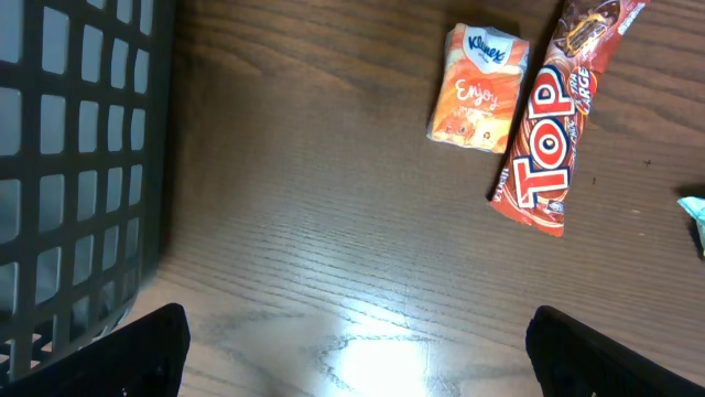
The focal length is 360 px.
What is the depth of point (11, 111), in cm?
14.0
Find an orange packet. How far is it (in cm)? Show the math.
Location: (486, 53)
Endpoints: (467, 146), (491, 28)
Span in the image = √((491 - 467)² + (146 - 28)²) = 120 px
Physical span ≈ 7.6 cm
Distance from the camera = focal length × physical span / span in the image = 360 × 7.6 / 120 = 22.8 cm
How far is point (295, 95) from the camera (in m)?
0.27
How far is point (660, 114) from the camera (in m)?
0.25
